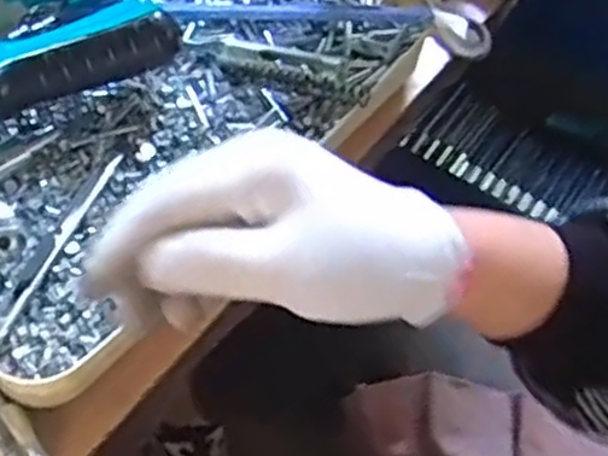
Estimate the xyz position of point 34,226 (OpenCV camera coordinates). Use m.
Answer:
(-0.138, -0.001, 0.407)

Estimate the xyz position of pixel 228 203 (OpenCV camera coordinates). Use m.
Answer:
(-0.027, -0.009, 0.294)

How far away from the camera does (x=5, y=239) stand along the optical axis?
0.380 m

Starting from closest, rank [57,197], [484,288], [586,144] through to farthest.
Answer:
[484,288] → [57,197] → [586,144]

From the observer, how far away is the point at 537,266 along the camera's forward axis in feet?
1.108

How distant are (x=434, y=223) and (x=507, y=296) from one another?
0.039m

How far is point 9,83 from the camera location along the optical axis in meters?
0.392

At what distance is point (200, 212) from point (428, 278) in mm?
88

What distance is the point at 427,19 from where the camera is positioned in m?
0.475

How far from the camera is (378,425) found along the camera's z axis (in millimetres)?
589

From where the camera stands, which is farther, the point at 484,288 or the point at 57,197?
the point at 57,197

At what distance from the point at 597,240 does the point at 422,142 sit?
17.11 inches

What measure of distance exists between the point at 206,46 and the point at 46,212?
5.49 inches

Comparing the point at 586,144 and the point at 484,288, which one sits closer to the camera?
the point at 484,288

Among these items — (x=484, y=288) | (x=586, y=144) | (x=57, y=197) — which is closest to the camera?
(x=484, y=288)

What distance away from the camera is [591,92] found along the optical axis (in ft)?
3.021

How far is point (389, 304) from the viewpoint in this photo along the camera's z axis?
32.1cm

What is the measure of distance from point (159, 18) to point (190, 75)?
52 millimetres

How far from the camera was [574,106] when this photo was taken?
3.098 feet

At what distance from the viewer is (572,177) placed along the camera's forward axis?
32.37 inches

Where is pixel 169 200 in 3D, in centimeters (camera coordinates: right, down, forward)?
(-4.8, -1.0, 29.1)

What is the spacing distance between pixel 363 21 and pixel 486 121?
1.101 feet
